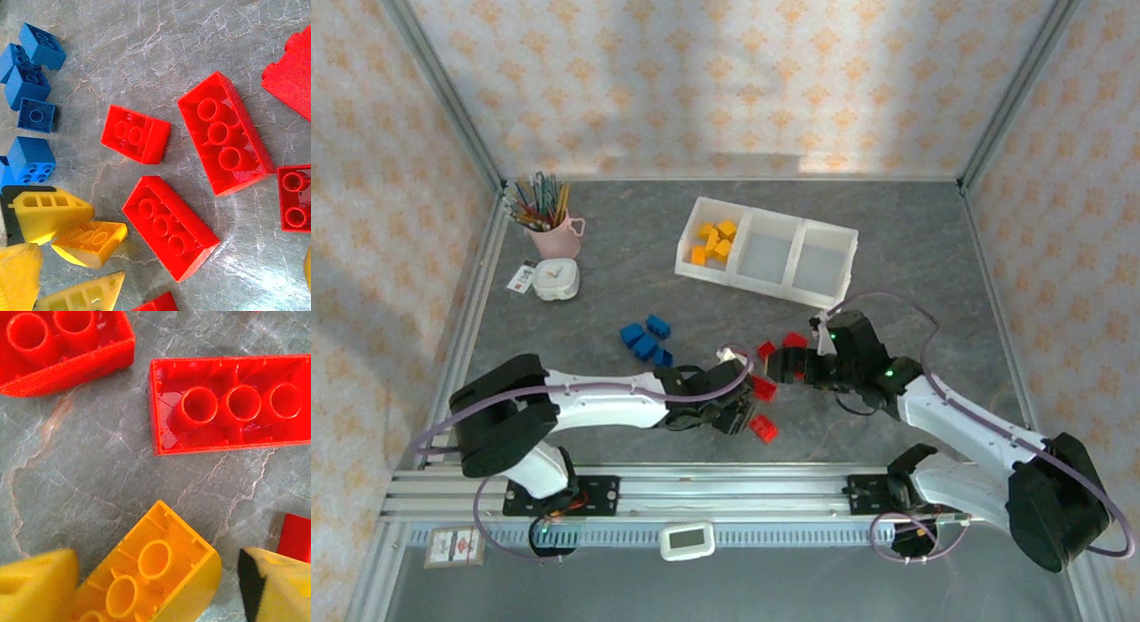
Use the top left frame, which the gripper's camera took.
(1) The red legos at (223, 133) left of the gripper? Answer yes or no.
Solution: No
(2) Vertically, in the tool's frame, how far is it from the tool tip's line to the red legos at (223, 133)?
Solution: Approximately 1.9 centimetres up.
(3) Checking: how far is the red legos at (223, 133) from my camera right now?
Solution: Roughly 15.1 centimetres from the viewpoint.
